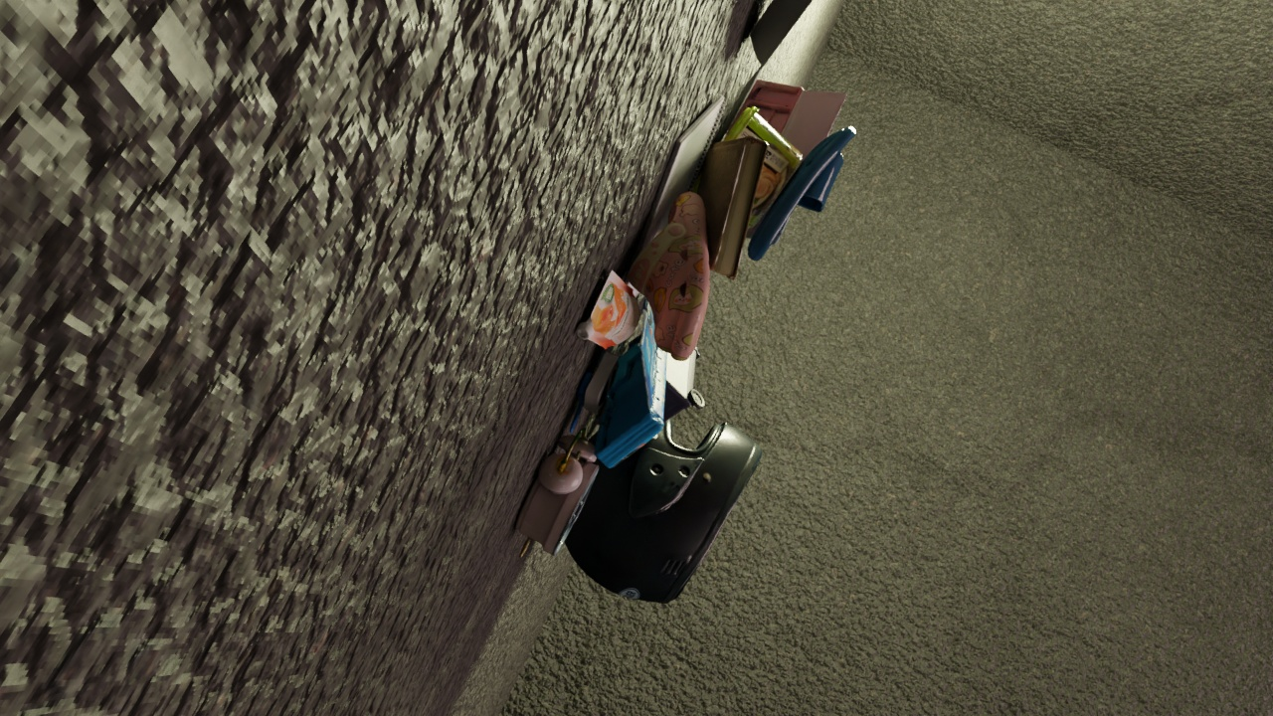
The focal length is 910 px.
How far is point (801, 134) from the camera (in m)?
1.28
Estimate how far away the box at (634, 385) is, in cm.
113.3
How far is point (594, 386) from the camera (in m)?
1.09
